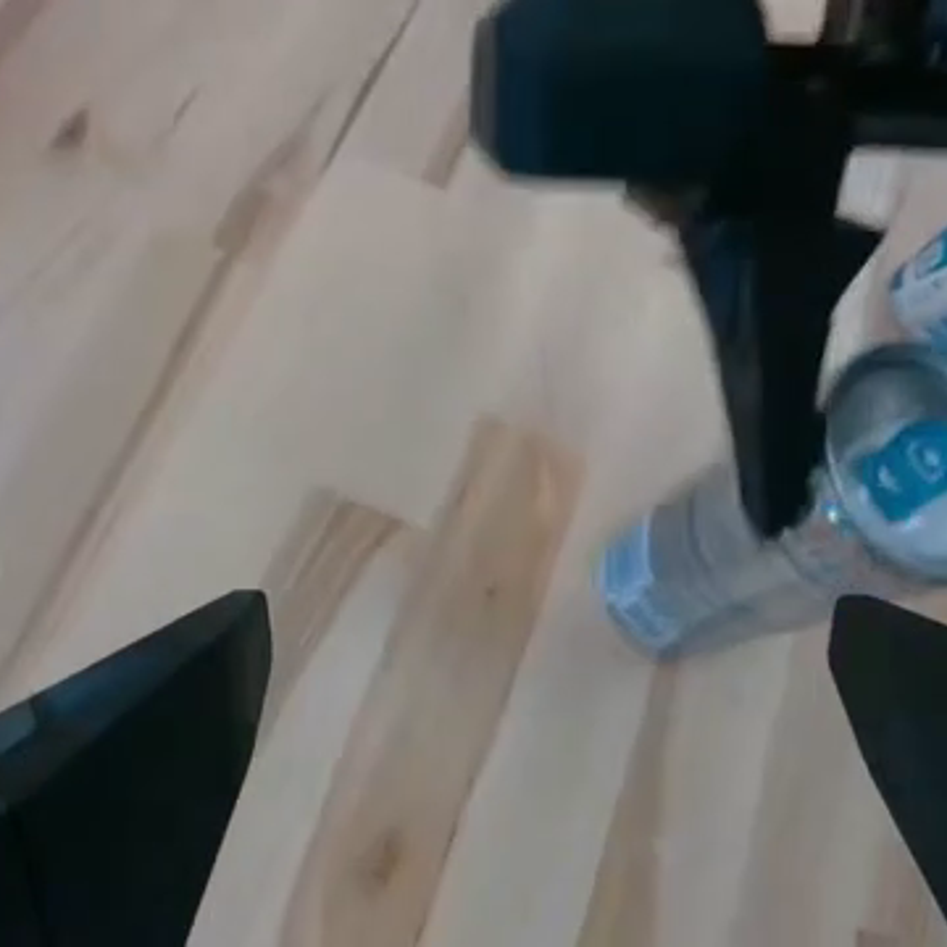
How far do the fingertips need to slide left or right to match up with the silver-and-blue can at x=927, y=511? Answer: Close to 3.2 in to the right.
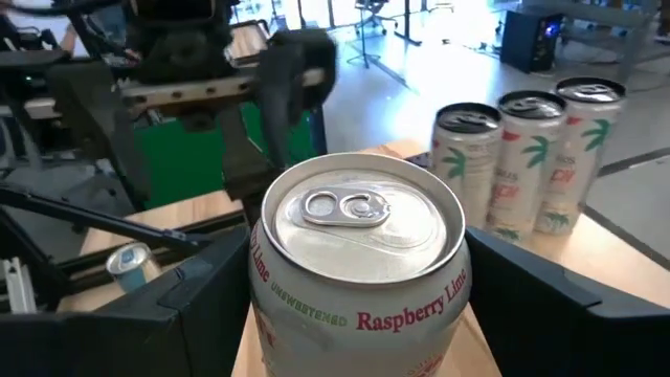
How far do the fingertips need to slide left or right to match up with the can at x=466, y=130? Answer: Close to 3.8 in to the right.
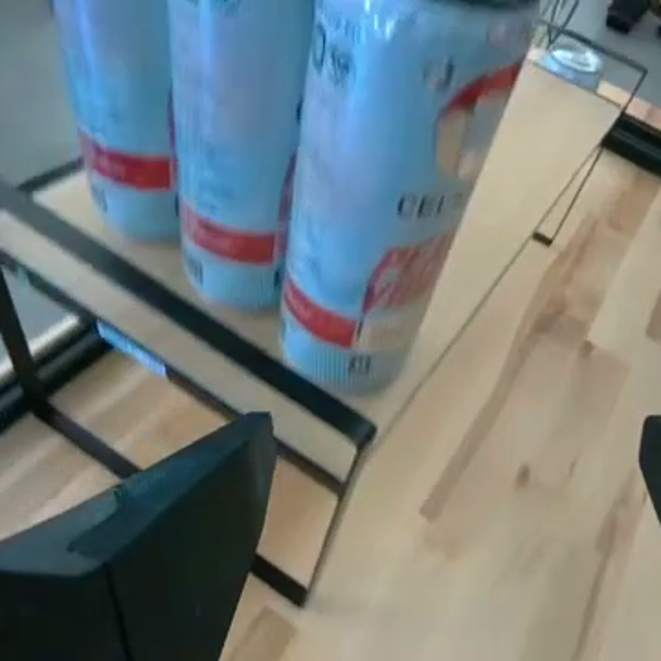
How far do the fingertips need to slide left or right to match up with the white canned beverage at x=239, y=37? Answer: Close to 2.3 in to the left.
